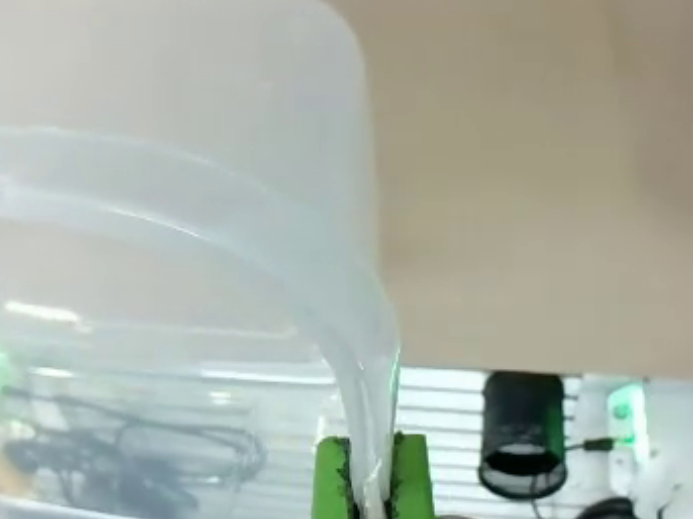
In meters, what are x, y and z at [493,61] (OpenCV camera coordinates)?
(0.072, -0.098, 0.349)

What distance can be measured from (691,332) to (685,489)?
160mm

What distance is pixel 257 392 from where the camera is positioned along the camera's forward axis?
249mm

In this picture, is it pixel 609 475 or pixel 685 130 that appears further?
pixel 609 475

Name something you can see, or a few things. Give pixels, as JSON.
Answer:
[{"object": "tub", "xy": [112, 85]}]

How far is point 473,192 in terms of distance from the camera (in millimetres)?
397

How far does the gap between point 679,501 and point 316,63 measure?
0.417 meters

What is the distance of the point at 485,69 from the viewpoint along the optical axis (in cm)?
35.3

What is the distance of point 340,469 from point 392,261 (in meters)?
0.306

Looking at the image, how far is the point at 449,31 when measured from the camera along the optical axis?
344mm

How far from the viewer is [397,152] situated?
0.390 metres

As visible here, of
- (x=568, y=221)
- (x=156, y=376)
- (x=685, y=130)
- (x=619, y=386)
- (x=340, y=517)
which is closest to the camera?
(x=340, y=517)

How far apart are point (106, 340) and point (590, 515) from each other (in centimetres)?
67.9

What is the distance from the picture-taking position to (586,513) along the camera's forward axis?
0.769 metres

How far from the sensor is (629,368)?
1.489ft

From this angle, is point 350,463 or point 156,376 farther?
point 156,376

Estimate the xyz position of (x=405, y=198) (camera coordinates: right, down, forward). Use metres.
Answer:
(0.032, -0.034, 0.408)

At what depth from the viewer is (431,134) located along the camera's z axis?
0.381m
